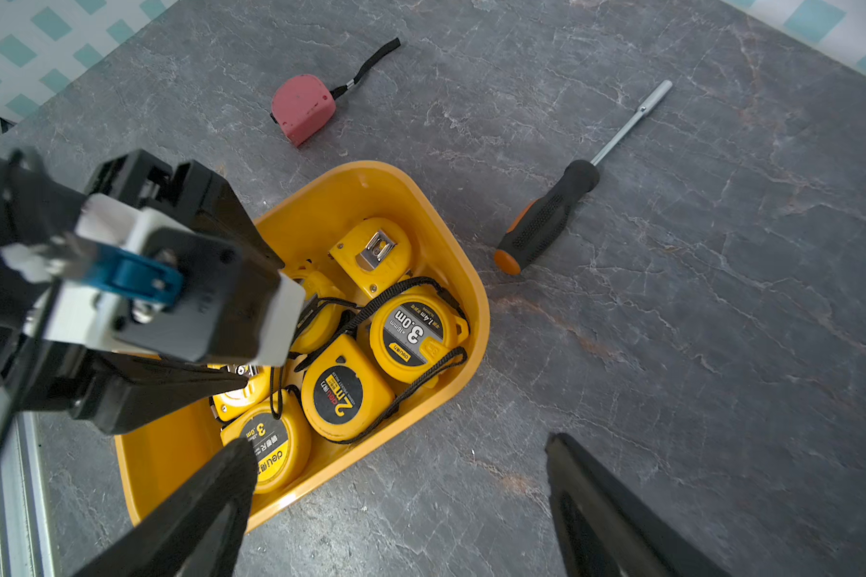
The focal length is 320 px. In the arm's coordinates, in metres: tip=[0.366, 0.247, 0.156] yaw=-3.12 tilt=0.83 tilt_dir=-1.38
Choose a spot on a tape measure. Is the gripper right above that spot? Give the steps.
Tape measure: at (348, 393)
Going straight down, the gripper lands at: (436, 430)
Error right in the picture: about -0.058 m
Error up in the picture: about 0.022 m
Picture right, in the arm's axes = (cos(yaw), sin(yaw)) = (cos(-3.12), sin(-3.12)) = (-1.000, -0.022)
Picture up, in the arm's axes = (-sin(yaw), cos(yaw)) = (0.022, -1.000)
Move = error right * picture right + error up * picture up = -0.058 * (-1.000, -0.022) + 0.022 * (0.022, -1.000) = (0.058, -0.021) m
Goal = tip + move = (0.366, 0.247) + (0.058, -0.021) = (0.424, 0.226) m
Distance to move = sqrt(0.058^2 + (-0.021)^2) = 0.062 m
Lined up (within 0.02 m)? 0.062 >= 0.02, so no
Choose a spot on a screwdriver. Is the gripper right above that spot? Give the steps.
Screwdriver: at (540, 223)
Going straight down, the gripper lands at: (436, 430)
Error right in the picture: about 0.079 m
Error up in the picture: about 0.127 m
Picture right, in the arm's axes = (cos(yaw), sin(yaw)) = (cos(-3.12), sin(-3.12)) = (-1.000, -0.022)
Picture up, in the arm's axes = (-sin(yaw), cos(yaw)) = (0.022, -1.000)
Move = error right * picture right + error up * picture up = 0.079 * (-1.000, -0.022) + 0.127 * (0.022, -1.000) = (-0.076, -0.129) m
Goal = tip + move = (0.366, 0.247) + (-0.076, -0.129) = (0.290, 0.118) m
Distance to move = sqrt((-0.076)^2 + (-0.129)^2) = 0.150 m
Lined up (within 0.02 m)? 0.150 >= 0.02, so no
